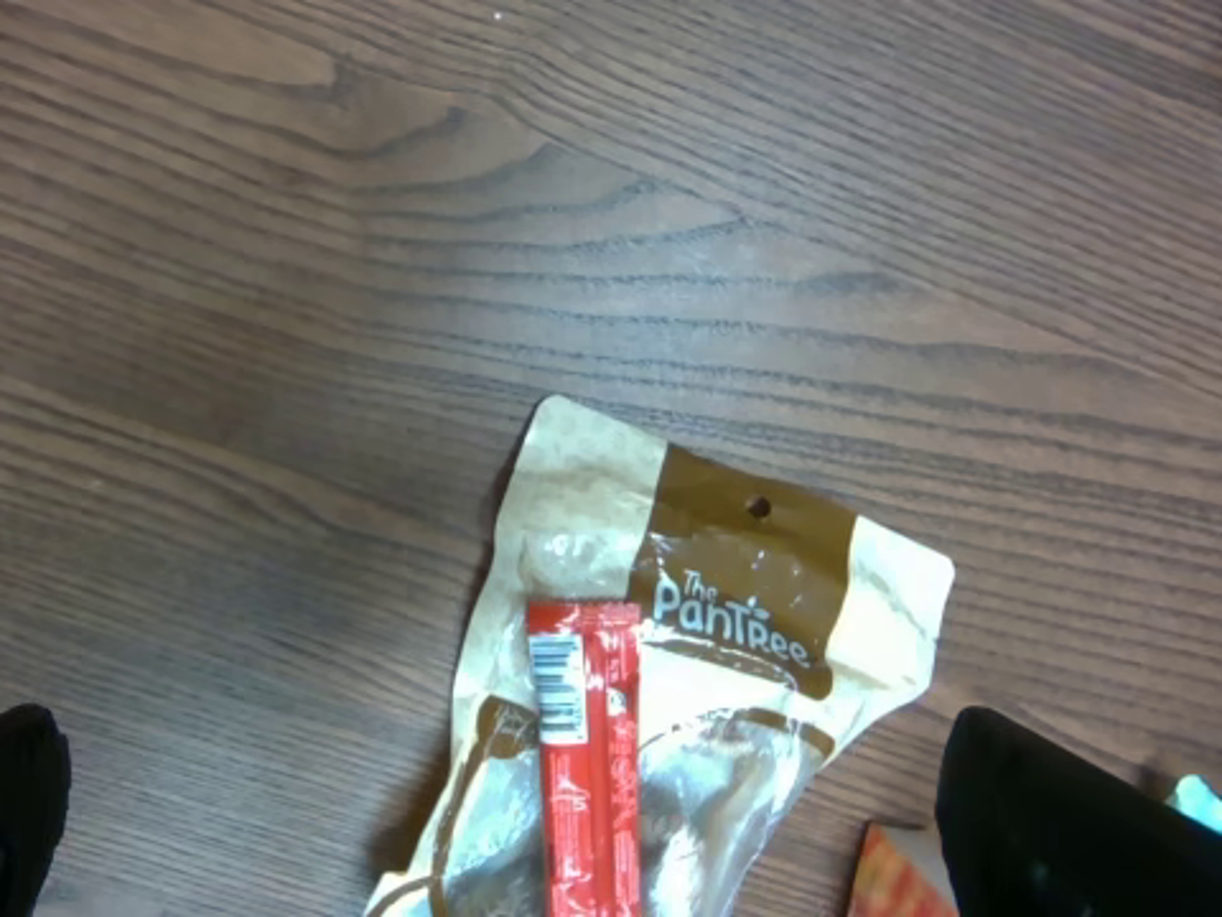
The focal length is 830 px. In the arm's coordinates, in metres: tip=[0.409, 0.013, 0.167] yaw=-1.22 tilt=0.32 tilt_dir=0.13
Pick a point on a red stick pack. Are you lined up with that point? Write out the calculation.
Red stick pack: at (584, 750)
Spot straight below the gripper: (449, 492)
Error right in the picture ≈ 0.040 m
Error up in the picture ≈ -0.072 m
Picture right, in the arm's axes = (cos(yaw), sin(yaw)) = (cos(-1.22), sin(-1.22)) = (0.344, -0.939)
Picture up, in the arm's axes = (-sin(yaw), cos(yaw)) = (0.939, 0.344)
Move = error right × picture right + error up × picture up = 0.040 × (0.344, -0.939) + (-0.072) × (0.939, 0.344) = (-0.054, -0.062) m
Goal = tip + move = (0.409, 0.013) + (-0.054, -0.062) = (0.355, -0.049) m
Distance to move = √((-0.054)² + (-0.062)²) = 0.082 m
Lined up (within 0.02 m)? 0.082 ≥ 0.02, so no
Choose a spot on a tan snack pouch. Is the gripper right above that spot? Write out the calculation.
Tan snack pouch: at (744, 612)
Spot straight below the gripper: (449, 492)
Error right in the picture ≈ 0.090 m
Error up in the picture ≈ -0.033 m
Picture right, in the arm's axes = (cos(yaw), sin(yaw)) = (cos(-1.22), sin(-1.22)) = (0.344, -0.939)
Picture up, in the arm's axes = (-sin(yaw), cos(yaw)) = (0.939, 0.344)
Move = error right × picture right + error up × picture up = 0.090 × (0.344, -0.939) + (-0.033) × (0.939, 0.344) = (0.000, -0.096) m
Goal = tip + move = (0.409, 0.013) + (0.000, -0.096) = (0.409, -0.083) m
Distance to move = √(0.000² + (-0.096)²) = 0.096 m
Lined up (within 0.02 m)? 0.096 ≥ 0.02, so no
